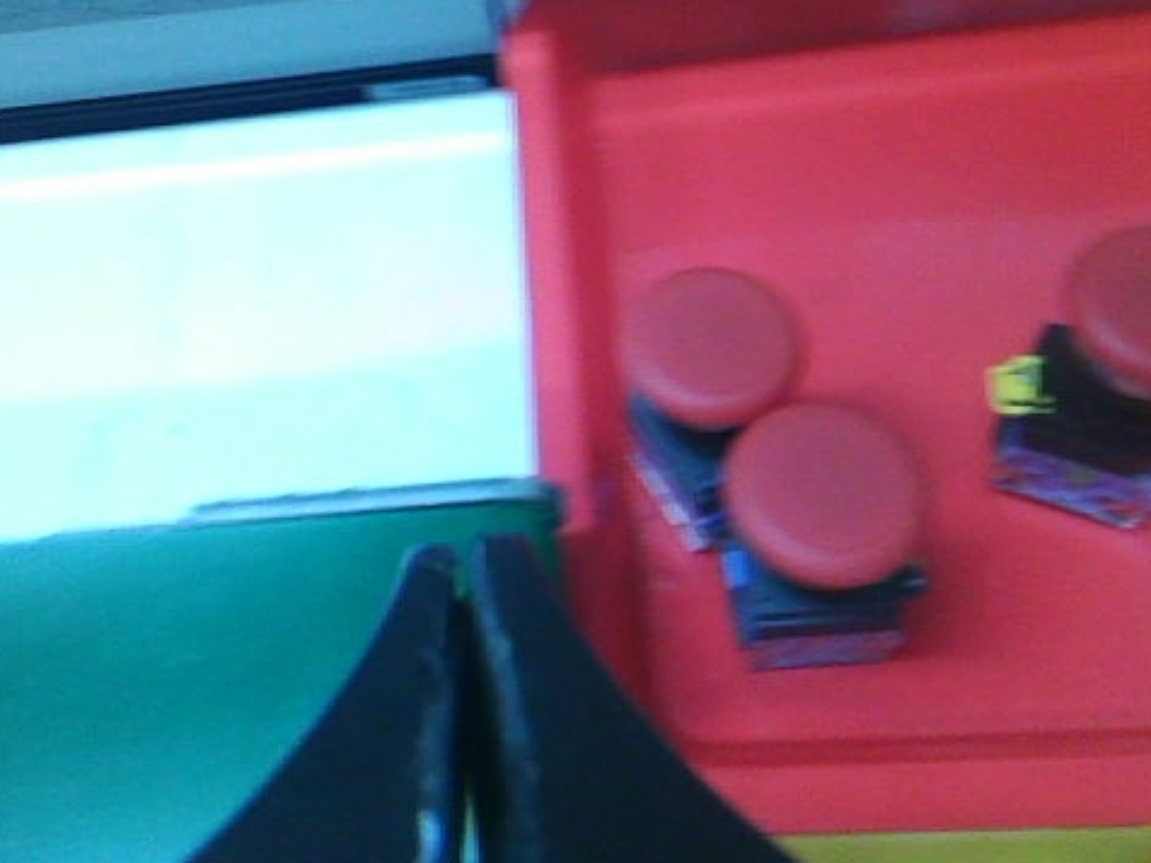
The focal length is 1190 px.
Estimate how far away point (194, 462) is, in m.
0.345
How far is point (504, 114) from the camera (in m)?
0.395
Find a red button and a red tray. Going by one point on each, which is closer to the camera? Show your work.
Red button: pixel (823, 484), depth ≈ 23.1 cm
Red tray: pixel (893, 126), depth ≈ 36.4 cm
Compare the depths: 23.1 < 36.4
Closer to the camera: red button
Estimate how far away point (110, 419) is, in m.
0.357
